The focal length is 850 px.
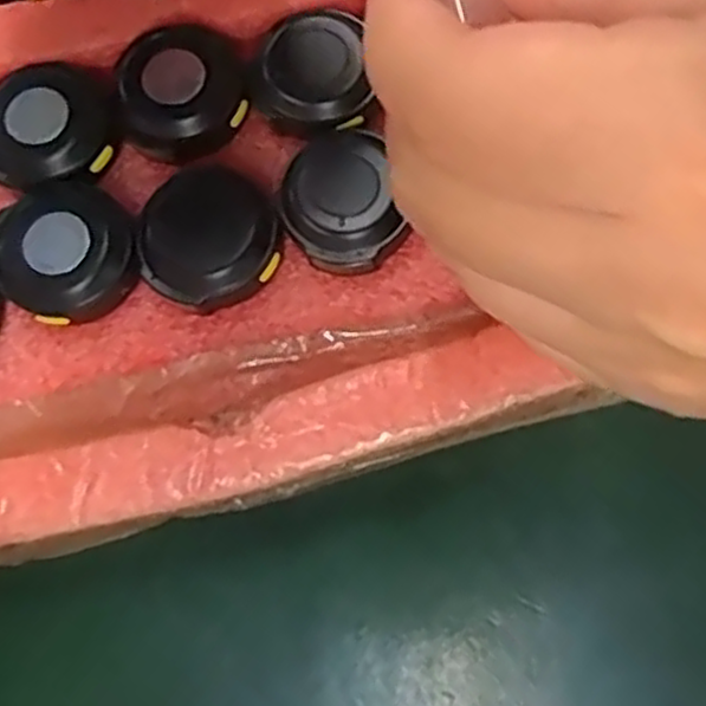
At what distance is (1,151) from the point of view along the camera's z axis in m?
0.19

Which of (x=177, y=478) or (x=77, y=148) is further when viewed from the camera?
(x=77, y=148)

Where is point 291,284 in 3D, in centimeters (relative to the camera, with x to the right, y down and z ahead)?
(-1.3, -1.5, 19.0)

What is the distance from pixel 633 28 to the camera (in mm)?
97

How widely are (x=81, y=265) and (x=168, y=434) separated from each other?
0.04 m

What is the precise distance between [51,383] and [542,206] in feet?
0.41

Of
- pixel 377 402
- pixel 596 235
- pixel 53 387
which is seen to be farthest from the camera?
pixel 53 387

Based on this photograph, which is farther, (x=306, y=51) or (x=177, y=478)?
(x=306, y=51)

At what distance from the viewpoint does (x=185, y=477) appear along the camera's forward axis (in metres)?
0.17

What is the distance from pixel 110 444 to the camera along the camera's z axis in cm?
17.4

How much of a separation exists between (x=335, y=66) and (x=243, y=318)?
0.06 m

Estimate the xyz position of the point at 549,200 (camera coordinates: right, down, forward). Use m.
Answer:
(0.025, -0.020, 0.106)

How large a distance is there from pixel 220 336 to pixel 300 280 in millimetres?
21

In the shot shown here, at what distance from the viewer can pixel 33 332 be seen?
0.19 metres

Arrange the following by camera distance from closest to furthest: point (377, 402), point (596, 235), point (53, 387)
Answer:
point (596, 235) → point (377, 402) → point (53, 387)

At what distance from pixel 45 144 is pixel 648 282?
0.14 metres

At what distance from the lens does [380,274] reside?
18.8cm

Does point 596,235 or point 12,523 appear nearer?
point 596,235

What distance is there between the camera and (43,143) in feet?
0.63

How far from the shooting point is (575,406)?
0.555 feet

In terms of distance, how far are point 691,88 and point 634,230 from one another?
1.8cm

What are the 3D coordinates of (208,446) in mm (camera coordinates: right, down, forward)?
(-28, 18, 171)

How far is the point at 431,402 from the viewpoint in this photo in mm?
168
